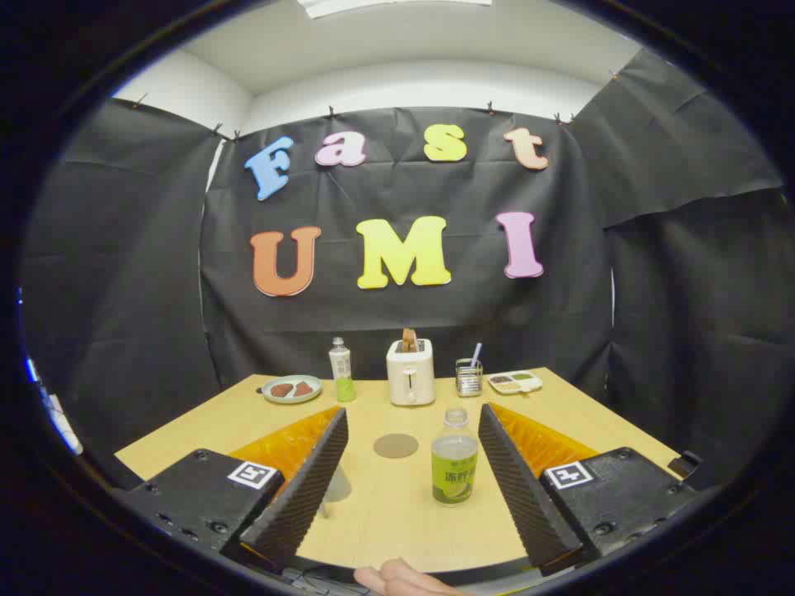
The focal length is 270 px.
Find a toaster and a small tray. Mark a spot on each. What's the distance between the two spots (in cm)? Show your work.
Toaster: pixel (411, 373), depth ≈ 67.2 cm
Small tray: pixel (516, 381), depth ≈ 76.0 cm
Gap in the image plane ≈ 33.1 cm
Depth gap = 76.0 - 67.2 = 8.8 cm
Total distance = √(gap in the image plane² + depth gap²) = √(33.1² + 8.8²) = 34.2 cm
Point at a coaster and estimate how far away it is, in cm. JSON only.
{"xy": [396, 445], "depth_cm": 48.4}
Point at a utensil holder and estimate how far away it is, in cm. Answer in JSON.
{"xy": [469, 377], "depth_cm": 74.0}
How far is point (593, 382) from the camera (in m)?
0.929
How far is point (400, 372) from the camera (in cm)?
67.5
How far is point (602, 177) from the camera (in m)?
0.844
